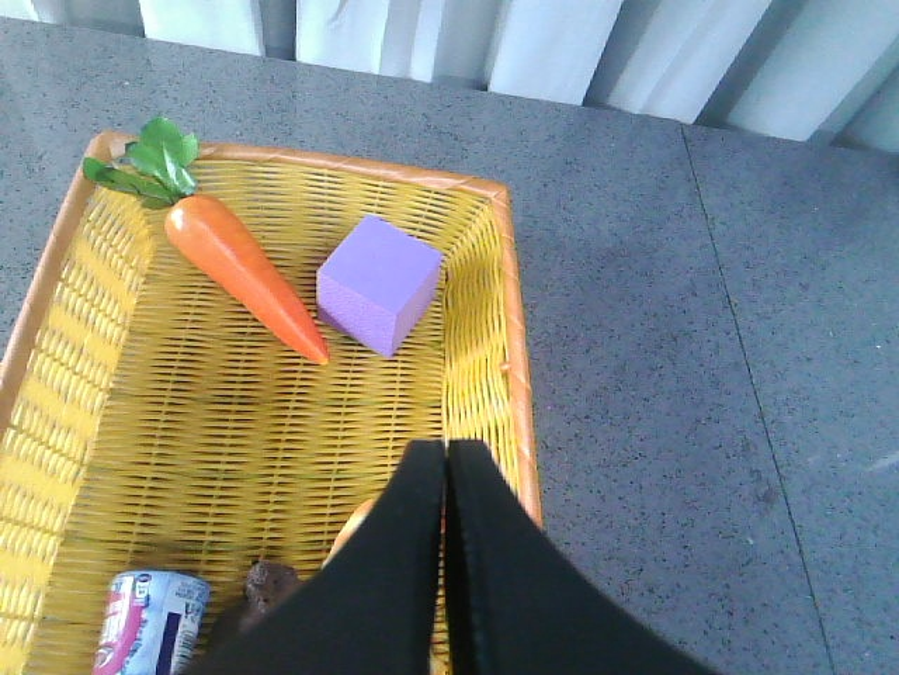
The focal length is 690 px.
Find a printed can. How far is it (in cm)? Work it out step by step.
Location: (148, 622)
Edge pixels: (106, 616), (196, 636)
Size in pixels = sqrt((196 - 106)^2 + (636 - 616)^2) = 92 px
Physical size: about 4.3 cm
Distance from the camera = focal length * physical size / size in pixels = 690 * 4.3 / 92 = 32.2 cm
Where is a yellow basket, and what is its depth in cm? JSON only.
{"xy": [514, 352], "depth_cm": 43.5}
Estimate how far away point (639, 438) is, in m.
0.50
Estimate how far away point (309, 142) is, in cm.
58.0
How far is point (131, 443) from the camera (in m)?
0.41
